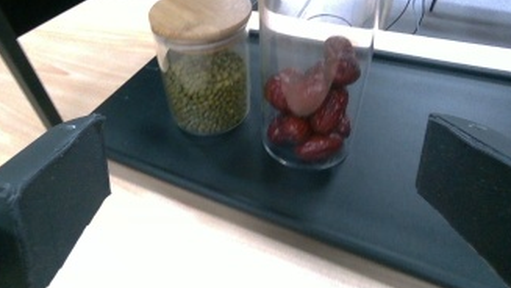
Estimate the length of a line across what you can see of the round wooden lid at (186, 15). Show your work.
Real size ~ 6.5 cm
Edges: (149, 15), (249, 15)
Size in pixels = 249 - 149 = 100 px
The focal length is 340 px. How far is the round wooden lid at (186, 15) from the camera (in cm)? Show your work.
Distance = focal length * real size / size in pixels = 340 * 6.5 / 100 = 22.1 cm
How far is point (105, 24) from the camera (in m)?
0.43
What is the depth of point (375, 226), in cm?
19.1
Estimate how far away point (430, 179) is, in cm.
9.0
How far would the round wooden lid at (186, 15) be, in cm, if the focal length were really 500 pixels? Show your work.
Distance = focal length * real size / size in pixels = 500 * 6.5 / 100 = 32.5 cm
